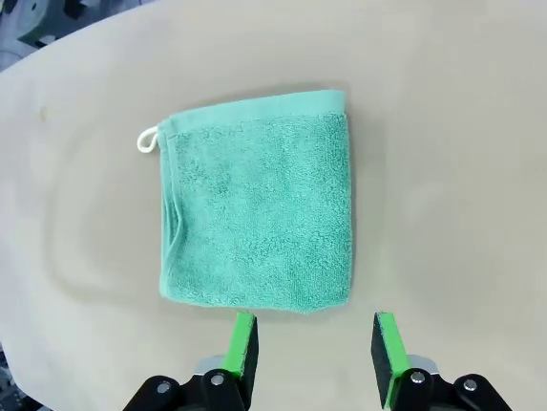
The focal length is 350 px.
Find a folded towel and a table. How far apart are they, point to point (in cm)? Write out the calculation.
Folded towel: pixel (255, 227), depth ≈ 30.3 cm
Table: pixel (477, 173), depth ≈ 26.0 cm
Gap in the image plane ≈ 19.2 cm
Depth gap = 30.3 − 26.0 = 4.3 cm
Distance = √(gap in the image plane² + depth gap²) = √(19.2² + 4.3²) = 19.7 cm
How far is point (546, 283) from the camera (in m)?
0.263
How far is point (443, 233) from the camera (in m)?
0.276
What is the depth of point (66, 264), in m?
0.375
